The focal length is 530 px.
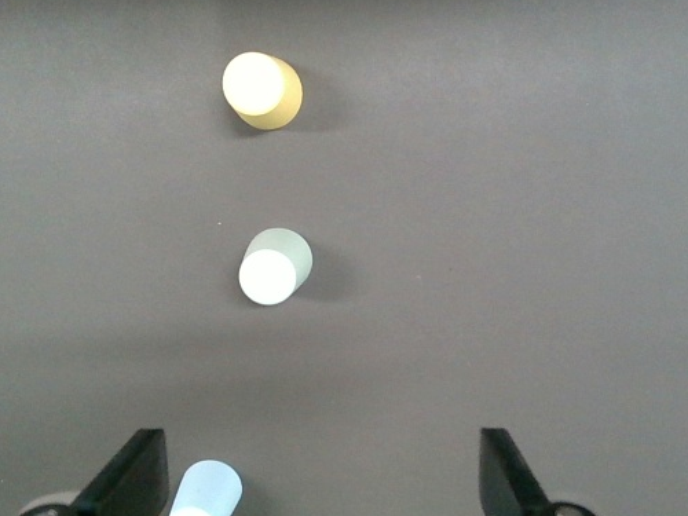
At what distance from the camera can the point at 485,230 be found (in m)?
0.594

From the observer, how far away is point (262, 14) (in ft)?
1.821

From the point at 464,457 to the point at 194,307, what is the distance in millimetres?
372

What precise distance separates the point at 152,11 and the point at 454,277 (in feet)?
1.423

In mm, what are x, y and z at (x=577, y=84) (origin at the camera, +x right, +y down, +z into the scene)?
(248, -184, 561)

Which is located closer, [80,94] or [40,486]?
[80,94]

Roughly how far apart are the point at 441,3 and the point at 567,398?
46.9 centimetres

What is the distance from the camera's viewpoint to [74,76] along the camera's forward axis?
57.1cm

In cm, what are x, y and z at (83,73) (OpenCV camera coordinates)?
(-28.0, -19.8, 57.0)

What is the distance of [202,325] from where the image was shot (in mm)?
622

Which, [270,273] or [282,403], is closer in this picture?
[270,273]

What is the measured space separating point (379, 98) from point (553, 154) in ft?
0.655

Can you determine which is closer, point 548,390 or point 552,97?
point 552,97

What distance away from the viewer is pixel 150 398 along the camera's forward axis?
0.641 meters

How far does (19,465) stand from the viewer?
66.1 centimetres

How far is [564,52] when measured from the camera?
0.556 m

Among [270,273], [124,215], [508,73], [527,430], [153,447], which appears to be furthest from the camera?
[527,430]

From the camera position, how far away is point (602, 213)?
1.927 ft

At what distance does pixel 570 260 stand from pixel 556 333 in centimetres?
8.7

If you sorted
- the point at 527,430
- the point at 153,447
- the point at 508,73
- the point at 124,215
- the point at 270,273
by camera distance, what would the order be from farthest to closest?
the point at 527,430, the point at 124,215, the point at 508,73, the point at 270,273, the point at 153,447

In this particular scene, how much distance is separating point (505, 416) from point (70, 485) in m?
0.547

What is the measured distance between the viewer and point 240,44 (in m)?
0.562

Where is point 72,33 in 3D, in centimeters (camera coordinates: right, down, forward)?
(-28.8, -23.8, 56.2)
